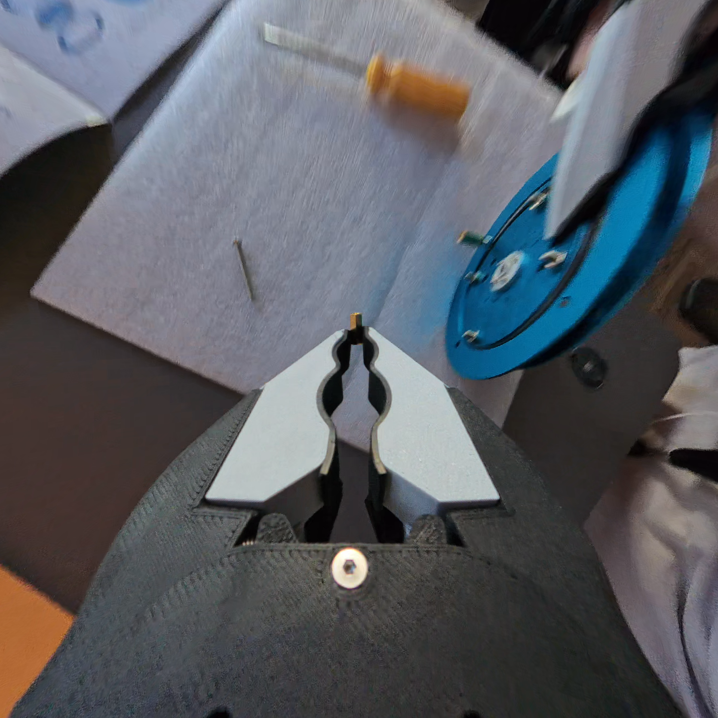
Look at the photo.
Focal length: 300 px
For this image, determine the depth of the point at (386,435). [mm] Just the number.
Answer:
79
For this image, determine the depth of the point at (216,414). [mm] Just the number.
Answer:
172
For this image, determine the depth of the point at (143,150). [mm] Just the number.
Answer:
178
For this image, determine the depth of the point at (692,71). [mm] Just the number.
Answer:
96
For this image, determine the depth of the point at (650,477). [mm] Just the number.
Answer:
229
